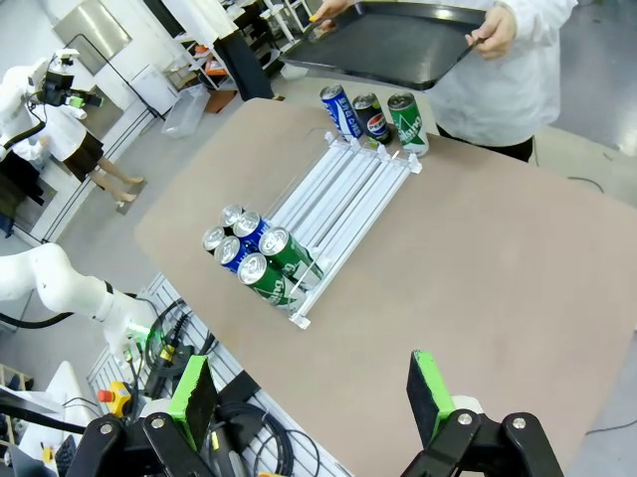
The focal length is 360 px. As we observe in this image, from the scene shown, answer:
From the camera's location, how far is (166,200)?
102.3 cm

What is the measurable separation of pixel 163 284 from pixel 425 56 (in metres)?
0.95

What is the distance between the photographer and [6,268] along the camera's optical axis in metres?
0.58

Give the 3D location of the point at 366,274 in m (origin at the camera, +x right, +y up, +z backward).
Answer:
(0.081, -0.049, -0.611)

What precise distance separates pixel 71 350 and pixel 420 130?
10.717ft

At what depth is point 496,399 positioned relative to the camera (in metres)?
0.42

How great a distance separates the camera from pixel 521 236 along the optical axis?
52.2 cm

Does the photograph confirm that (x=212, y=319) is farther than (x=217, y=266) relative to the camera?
No

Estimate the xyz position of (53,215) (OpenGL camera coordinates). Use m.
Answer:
(-3.339, 0.387, -3.662)

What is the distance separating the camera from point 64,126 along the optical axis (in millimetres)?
2356

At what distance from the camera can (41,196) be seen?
3424 mm

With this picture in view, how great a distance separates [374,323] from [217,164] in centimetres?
68.3

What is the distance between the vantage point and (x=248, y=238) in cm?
57.8

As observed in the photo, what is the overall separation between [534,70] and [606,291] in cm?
43.5

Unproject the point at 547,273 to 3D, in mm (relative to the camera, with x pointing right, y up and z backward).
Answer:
(349, -43, -473)

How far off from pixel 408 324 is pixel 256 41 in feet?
11.44

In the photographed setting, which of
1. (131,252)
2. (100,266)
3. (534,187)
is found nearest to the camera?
(534,187)

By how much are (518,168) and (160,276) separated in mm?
1040

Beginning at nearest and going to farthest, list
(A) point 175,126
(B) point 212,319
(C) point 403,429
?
(C) point 403,429
(B) point 212,319
(A) point 175,126

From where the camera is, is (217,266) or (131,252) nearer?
(217,266)

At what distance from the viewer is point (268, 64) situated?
3.07m

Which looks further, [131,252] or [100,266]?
[100,266]

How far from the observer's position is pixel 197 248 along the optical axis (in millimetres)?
839
